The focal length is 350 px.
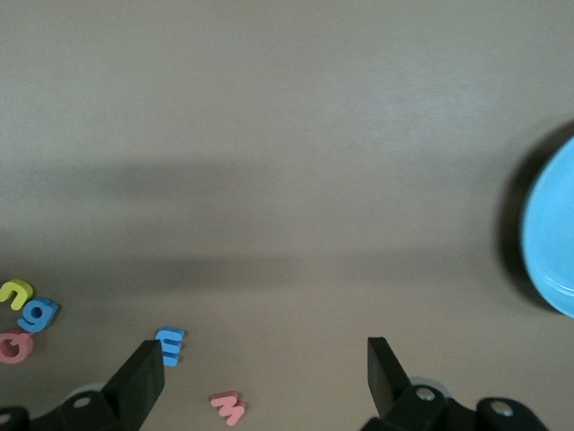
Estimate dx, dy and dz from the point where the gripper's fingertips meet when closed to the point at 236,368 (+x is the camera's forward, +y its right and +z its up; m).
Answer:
(0.179, -0.041, -0.091)

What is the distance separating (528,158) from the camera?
31.2 centimetres

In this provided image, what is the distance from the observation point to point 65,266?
12.40 inches

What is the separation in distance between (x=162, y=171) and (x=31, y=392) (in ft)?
0.85

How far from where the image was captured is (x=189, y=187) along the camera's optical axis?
305 millimetres

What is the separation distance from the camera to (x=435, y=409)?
0.10m

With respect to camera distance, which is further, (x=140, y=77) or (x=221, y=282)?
(x=221, y=282)

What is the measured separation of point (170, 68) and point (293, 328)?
25.7cm

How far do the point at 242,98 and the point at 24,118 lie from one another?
183mm

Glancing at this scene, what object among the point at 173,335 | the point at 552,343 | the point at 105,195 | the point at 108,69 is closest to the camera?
the point at 108,69

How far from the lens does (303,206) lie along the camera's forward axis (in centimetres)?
31.3

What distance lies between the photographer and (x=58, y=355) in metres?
0.33

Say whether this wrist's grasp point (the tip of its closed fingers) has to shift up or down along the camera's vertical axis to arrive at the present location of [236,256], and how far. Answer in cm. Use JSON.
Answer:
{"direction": "up", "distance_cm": 2.4}

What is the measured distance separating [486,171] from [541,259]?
100mm

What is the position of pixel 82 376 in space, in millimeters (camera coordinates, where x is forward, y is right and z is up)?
(338, -204, -157)

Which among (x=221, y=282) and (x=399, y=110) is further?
(x=221, y=282)

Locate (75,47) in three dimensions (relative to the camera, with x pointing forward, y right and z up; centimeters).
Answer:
(27.9, -17.3, 13.8)

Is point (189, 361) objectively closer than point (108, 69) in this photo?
No

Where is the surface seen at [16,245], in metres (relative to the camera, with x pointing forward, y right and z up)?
(0.309, -0.245, -0.026)

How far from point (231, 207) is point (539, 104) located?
28.7 cm

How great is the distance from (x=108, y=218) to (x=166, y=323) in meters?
0.11

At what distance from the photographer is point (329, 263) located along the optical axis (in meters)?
0.33

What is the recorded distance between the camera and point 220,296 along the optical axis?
32.7 centimetres

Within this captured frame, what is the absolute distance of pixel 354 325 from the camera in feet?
1.11

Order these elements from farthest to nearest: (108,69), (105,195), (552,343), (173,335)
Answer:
(552,343) > (173,335) > (105,195) > (108,69)

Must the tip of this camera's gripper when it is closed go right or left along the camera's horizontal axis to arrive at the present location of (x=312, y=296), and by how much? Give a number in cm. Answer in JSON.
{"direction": "right", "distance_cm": 3.3}

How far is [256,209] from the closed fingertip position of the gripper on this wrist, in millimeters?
163
